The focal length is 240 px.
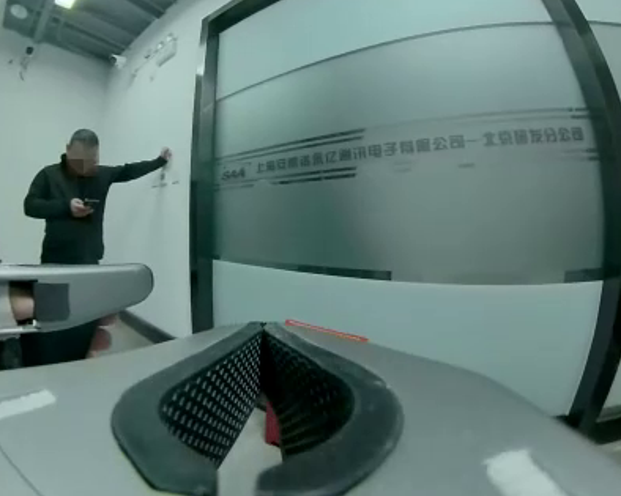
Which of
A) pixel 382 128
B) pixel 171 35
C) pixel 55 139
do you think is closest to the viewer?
pixel 382 128

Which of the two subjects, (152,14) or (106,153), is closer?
(152,14)

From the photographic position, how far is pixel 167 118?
139.5 centimetres

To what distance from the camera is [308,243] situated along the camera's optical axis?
1.12 metres

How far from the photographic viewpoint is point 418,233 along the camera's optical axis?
0.93 meters

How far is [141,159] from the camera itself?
1.58 metres

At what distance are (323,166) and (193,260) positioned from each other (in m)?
0.95

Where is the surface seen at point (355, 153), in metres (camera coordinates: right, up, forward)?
(0.205, 0.402, 0.980)

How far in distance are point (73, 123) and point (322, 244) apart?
10.509ft

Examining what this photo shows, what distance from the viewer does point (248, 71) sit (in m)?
1.13

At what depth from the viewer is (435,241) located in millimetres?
912

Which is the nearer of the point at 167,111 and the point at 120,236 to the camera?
the point at 167,111

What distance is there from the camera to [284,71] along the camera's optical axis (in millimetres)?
1038

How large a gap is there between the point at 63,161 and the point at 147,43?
178.3 cm

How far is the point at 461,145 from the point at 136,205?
2262 mm

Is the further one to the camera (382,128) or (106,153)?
(106,153)

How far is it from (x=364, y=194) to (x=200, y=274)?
1.04 m

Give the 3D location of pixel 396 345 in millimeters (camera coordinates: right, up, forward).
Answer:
(375, -423, 1015)

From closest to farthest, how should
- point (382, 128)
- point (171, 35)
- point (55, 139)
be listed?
point (382, 128), point (171, 35), point (55, 139)

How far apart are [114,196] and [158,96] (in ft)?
3.86

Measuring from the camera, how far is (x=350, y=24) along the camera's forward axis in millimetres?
864

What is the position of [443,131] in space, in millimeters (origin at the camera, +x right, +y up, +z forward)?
(545, 434, 833)

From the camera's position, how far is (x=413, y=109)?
33.80 inches
